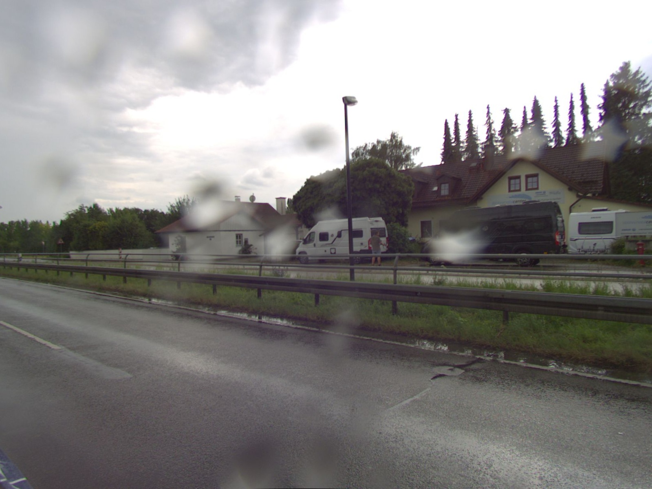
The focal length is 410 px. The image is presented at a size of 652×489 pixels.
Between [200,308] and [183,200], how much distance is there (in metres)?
39.2

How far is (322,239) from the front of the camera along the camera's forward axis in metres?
25.1

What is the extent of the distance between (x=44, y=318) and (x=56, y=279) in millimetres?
11959

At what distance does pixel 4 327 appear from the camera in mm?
7600

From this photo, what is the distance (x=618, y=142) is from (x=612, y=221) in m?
23.4

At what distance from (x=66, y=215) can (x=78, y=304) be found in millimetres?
56229

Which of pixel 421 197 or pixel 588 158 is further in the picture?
pixel 421 197

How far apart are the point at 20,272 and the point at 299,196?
63.2 ft

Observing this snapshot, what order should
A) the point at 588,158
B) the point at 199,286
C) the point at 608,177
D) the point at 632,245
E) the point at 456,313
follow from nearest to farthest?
1. the point at 456,313
2. the point at 199,286
3. the point at 632,245
4. the point at 588,158
5. the point at 608,177

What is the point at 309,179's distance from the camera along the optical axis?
98.0ft

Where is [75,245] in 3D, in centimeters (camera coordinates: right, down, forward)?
(-2936, 11, 4620)

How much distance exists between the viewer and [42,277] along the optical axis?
2013 centimetres

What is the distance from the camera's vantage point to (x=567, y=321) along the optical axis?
277 inches

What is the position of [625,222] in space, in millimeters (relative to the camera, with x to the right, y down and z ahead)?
(13078, -949, 18453)

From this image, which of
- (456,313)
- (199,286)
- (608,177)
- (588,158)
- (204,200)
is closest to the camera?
(456,313)

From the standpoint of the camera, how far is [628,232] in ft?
60.4

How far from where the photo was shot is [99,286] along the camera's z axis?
15.5m

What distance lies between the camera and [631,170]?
134 feet

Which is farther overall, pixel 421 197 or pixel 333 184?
pixel 421 197

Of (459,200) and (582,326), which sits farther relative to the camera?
(459,200)

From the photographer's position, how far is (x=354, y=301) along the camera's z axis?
952 centimetres

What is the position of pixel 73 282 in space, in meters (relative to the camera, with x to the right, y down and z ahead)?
(-11.04, 1.60, 17.24)

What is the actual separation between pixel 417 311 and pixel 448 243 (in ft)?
41.6
